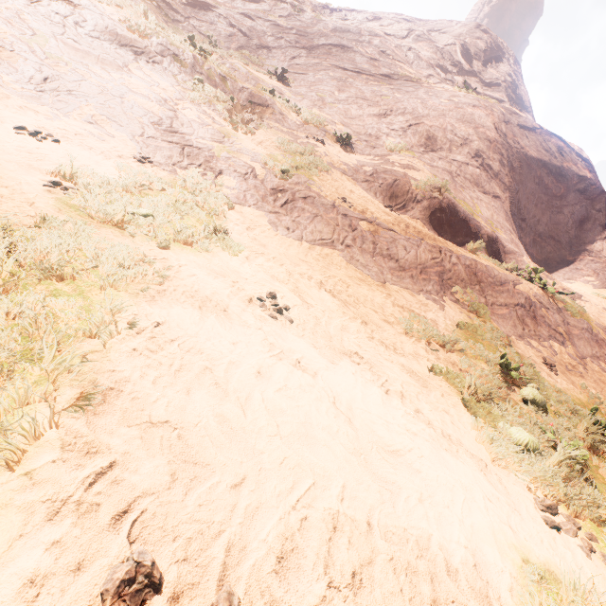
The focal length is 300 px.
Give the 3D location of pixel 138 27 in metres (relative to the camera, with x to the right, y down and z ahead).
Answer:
(-5.13, -8.59, 9.46)

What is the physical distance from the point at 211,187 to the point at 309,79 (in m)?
13.7

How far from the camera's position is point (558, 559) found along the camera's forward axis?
91.1 inches

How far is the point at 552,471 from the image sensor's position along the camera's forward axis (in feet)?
10.5

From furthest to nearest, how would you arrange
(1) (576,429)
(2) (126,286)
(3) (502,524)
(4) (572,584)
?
(1) (576,429)
(2) (126,286)
(3) (502,524)
(4) (572,584)

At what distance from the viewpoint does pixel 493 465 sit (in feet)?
10.0

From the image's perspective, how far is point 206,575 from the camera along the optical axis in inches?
52.4

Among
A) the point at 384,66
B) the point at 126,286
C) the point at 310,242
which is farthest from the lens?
the point at 384,66

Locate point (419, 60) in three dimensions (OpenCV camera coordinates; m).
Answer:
(9.40, -19.51, 24.34)

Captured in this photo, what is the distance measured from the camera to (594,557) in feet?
8.31

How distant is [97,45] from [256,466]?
12120 millimetres

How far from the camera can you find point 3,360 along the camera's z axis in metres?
1.76

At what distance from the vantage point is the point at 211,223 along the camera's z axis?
527 centimetres

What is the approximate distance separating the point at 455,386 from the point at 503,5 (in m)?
94.9

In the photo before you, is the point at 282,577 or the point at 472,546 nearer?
the point at 282,577

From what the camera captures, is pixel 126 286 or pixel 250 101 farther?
pixel 250 101

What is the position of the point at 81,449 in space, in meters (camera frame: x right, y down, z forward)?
(-1.13, 0.75, 1.55)

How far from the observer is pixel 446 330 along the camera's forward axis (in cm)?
632

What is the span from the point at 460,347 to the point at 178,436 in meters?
5.52

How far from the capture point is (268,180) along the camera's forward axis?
7.55 metres

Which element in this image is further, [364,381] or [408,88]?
[408,88]

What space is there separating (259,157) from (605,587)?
904cm

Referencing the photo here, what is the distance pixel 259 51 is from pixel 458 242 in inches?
695
